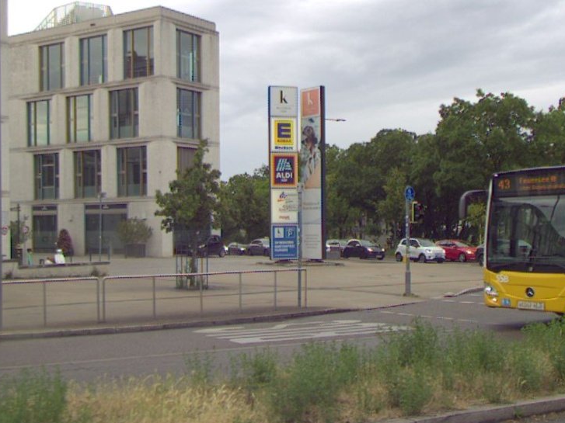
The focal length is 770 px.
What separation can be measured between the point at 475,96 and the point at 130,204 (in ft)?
103

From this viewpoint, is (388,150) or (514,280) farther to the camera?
(388,150)

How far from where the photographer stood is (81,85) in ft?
181

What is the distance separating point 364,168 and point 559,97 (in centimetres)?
2082

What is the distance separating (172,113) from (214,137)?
462 centimetres

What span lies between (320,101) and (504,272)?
94.5 feet

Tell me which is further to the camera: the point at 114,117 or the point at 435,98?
the point at 435,98

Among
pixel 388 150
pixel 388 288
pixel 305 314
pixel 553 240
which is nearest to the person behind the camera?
pixel 553 240

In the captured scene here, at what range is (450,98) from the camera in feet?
223

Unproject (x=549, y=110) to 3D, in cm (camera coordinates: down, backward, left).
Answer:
(-811, -6555, -2228)

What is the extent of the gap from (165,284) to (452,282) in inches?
378

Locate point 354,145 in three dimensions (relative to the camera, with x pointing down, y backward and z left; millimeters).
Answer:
(-6462, -78801, -7287)

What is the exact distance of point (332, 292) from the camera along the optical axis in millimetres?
21385

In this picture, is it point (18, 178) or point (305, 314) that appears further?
point (18, 178)

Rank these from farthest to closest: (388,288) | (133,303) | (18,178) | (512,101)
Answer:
(512,101) > (18,178) > (388,288) > (133,303)

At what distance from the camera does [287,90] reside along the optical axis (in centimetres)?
4330

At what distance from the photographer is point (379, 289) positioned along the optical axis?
22.6 meters

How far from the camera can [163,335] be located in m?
12.6

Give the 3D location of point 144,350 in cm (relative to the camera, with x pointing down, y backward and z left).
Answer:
(196, -1110, 203)

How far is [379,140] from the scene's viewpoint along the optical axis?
76060 mm

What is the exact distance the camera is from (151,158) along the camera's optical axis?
5179 cm

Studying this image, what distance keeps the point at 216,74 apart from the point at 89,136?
10.3m

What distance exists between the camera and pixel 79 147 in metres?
55.6
